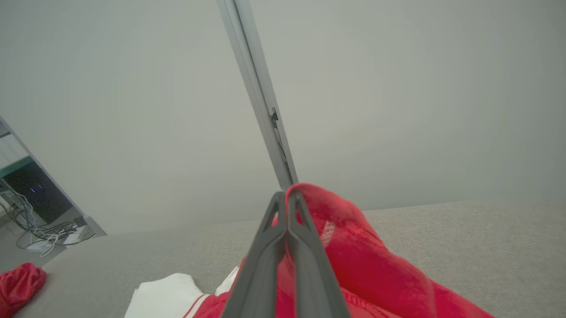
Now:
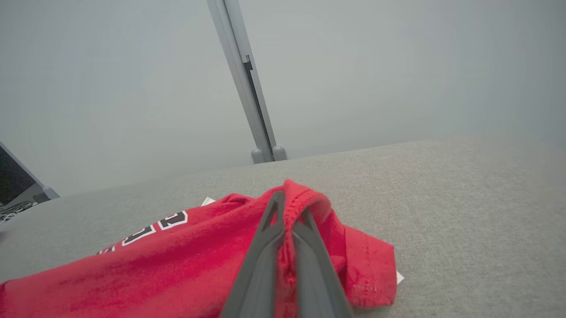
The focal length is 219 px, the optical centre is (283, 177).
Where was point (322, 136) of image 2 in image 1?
[346, 179]
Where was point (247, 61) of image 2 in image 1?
[273, 112]
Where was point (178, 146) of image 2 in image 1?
[207, 185]
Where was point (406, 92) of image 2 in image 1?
[434, 138]
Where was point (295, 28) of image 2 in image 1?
[319, 82]
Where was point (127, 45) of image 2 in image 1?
[164, 98]
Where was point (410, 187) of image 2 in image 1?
[438, 276]
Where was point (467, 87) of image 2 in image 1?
[500, 134]
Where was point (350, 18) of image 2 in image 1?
[374, 72]
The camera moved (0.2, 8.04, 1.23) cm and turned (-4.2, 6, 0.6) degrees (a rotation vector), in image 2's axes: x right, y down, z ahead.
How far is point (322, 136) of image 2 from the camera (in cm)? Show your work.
In image 1: (346, 179)
Lens distortion: small
Without the rotation = (346, 179) rotated by (4.2, -6, -0.6) degrees = (322, 163)
Shift in y = 163 - 136 = 27 px
Pixels from centre = 163 - 177 = -14 px
Depth = (focal length × move down - pixels from centre × move ahead) / shift = (219 × 8.04 - (-14) × 1.23) / 27 = (1760.76 - (-17.22)) / 27 = 1777.98 / 27 = 65.9 cm
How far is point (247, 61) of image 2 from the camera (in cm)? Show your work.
In image 1: (273, 112)
Lens distortion: small
Without the rotation = (273, 112) rotated by (4.2, -6, -0.6) degrees = (248, 94)
Shift in y = 94 - 61 = 33 px
Pixels from centre = 94 - 177 = -83 px
Depth = (focal length × move down - pixels from centre × move ahead) / shift = (219 × 8.04 - (-83) × 1.23) / 33 = (1760.76 - (-102.09)) / 33 = 1862.85 / 33 = 56.4 cm
